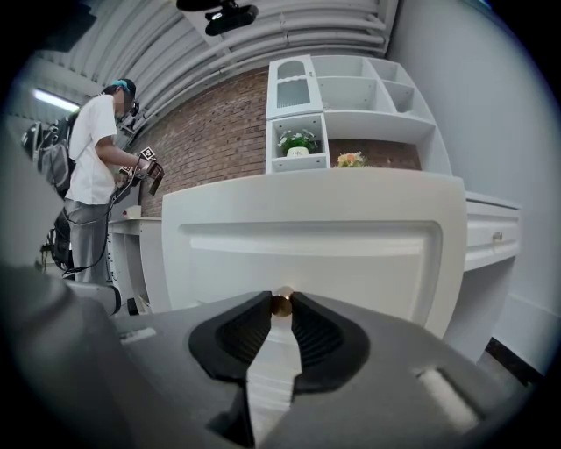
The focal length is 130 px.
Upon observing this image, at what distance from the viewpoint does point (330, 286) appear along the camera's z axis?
0.102 meters

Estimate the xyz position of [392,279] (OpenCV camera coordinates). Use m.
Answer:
(0.094, 0.046, 0.089)

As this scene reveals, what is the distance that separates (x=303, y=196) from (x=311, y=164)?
595 mm

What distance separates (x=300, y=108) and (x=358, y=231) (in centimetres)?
75.8

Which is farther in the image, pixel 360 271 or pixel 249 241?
pixel 249 241

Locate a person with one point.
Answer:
[92,176]

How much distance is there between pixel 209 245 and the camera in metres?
0.131

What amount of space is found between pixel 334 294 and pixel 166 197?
9.00 inches

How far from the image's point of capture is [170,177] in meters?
1.207

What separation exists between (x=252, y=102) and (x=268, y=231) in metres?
1.481

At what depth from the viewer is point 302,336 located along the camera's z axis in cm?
7.9

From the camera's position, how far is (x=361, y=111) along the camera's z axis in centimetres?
49.4

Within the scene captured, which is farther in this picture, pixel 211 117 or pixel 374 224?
pixel 211 117

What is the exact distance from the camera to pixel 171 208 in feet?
0.469

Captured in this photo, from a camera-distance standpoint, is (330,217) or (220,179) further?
(220,179)

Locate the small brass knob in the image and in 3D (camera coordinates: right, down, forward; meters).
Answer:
(282, 303), at (0.001, 0.063, 0.097)

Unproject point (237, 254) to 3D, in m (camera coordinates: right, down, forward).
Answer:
(-0.042, 0.029, 0.122)

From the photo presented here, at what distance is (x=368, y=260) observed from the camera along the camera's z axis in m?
0.096

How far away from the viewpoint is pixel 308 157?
1.828 feet
